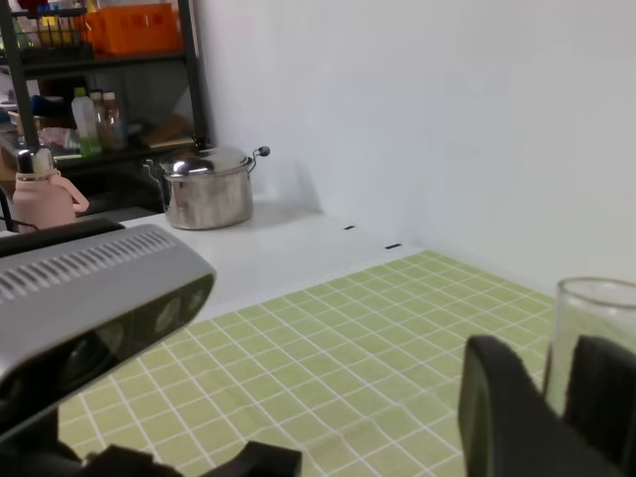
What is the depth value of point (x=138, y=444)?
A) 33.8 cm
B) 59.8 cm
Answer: B
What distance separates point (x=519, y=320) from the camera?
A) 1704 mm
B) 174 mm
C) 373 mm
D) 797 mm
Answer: D
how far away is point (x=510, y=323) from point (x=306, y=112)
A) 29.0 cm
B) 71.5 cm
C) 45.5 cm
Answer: B
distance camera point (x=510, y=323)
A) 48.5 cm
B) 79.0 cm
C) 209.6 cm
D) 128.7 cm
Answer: B
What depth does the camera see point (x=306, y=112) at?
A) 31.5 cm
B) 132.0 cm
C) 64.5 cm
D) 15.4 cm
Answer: B
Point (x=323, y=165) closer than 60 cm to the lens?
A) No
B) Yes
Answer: A
